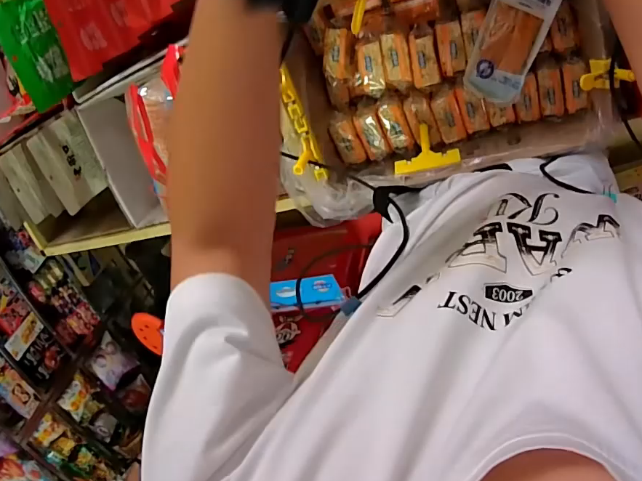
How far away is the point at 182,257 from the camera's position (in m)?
0.301

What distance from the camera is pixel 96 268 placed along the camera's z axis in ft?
6.839

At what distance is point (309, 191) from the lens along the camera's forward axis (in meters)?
0.596

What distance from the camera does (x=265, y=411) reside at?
247 millimetres

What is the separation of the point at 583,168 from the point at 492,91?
15.2 cm

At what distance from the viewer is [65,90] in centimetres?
65.8

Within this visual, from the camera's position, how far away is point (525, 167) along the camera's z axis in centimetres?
49.5

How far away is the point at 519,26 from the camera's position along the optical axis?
46.1 cm

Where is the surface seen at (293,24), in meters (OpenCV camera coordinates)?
(-0.023, -0.153, 0.295)

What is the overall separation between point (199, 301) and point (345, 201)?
36.8 cm

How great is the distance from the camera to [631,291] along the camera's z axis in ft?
0.654

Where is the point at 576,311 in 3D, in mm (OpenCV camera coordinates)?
(131, 43, 207)

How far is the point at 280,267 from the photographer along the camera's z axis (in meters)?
1.589

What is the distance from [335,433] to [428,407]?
0.049 m

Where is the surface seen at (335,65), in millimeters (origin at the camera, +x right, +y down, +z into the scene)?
(16, -236, 576)
